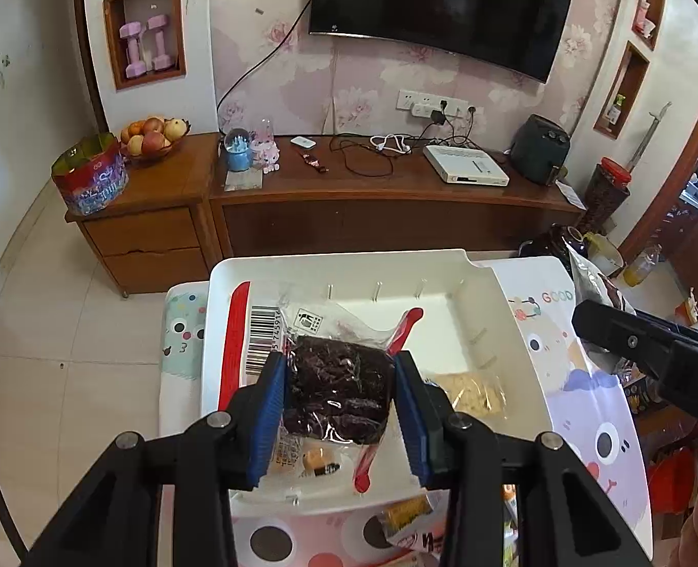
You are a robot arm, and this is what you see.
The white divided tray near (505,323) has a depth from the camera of 31.9 cm.
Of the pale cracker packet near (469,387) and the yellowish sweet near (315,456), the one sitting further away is the pale cracker packet.
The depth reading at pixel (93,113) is 173.4 cm.
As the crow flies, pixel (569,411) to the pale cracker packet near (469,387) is 19.2 cm.
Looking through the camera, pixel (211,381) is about 24.5 cm away.
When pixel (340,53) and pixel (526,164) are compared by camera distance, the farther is pixel (526,164).
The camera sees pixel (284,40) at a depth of 86.9 cm.
